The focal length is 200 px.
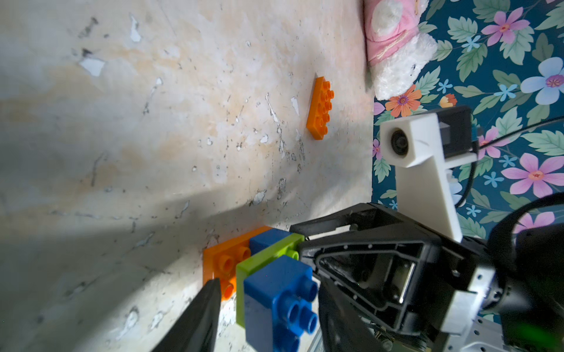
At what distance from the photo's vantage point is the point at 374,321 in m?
0.127

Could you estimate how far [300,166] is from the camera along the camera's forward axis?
221 millimetres

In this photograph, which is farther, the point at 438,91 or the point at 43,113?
the point at 438,91

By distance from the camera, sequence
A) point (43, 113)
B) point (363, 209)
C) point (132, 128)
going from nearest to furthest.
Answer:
point (43, 113), point (132, 128), point (363, 209)

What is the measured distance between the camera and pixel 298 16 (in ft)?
0.663

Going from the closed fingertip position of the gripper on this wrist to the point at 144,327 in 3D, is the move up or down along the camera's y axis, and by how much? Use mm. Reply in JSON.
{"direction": "down", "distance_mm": 20}

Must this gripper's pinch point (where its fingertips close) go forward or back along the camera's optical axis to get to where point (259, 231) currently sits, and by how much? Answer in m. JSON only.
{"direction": "forward", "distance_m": 0.062}

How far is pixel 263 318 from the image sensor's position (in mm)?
84

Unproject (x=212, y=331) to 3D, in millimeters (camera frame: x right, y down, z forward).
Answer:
(-19, 46, 63)

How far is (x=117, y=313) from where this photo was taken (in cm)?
8.8

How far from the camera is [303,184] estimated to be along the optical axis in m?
0.230

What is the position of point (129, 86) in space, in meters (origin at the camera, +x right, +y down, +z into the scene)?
(-0.064, -0.038, 0.088)

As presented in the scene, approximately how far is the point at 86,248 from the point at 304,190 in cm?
19.1

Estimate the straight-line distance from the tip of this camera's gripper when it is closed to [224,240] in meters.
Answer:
0.054

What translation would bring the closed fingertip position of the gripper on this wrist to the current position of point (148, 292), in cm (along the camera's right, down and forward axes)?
(-6.2, 0.3, 0.3)

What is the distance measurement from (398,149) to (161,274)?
0.530ft

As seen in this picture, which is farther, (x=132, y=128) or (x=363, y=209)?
(x=363, y=209)

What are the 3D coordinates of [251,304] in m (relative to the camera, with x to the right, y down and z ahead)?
(-0.009, 0.053, 0.088)

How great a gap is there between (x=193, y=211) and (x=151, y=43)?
8.2 cm

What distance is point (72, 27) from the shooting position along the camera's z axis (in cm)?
7.2

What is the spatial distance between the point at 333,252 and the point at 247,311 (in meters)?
0.062

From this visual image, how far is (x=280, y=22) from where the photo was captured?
176 mm

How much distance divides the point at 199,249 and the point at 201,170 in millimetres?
45

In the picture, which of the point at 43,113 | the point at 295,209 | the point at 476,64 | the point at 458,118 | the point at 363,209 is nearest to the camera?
the point at 43,113

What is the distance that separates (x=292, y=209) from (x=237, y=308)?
0.404 ft

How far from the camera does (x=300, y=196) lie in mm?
224

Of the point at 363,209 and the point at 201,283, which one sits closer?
the point at 201,283
